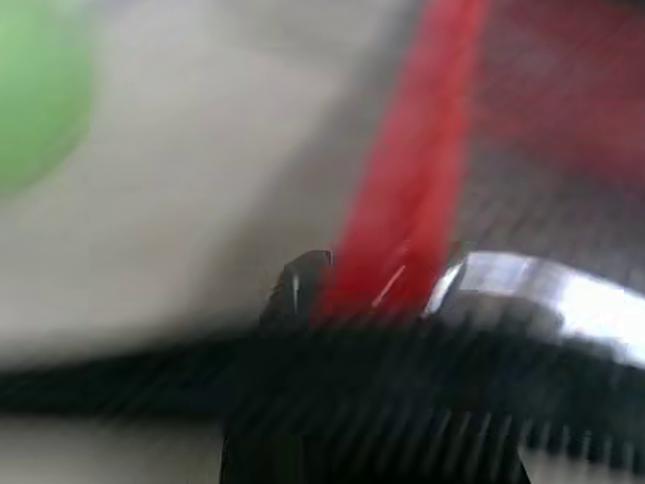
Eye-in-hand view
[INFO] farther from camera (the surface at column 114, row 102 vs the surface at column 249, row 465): The surface at column 114, row 102.
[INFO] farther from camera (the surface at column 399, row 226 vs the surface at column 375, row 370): The surface at column 399, row 226.
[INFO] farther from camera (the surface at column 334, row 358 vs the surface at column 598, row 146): The surface at column 598, row 146.
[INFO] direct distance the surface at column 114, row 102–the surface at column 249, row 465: 105 millimetres.
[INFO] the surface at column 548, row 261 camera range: 112 millimetres.
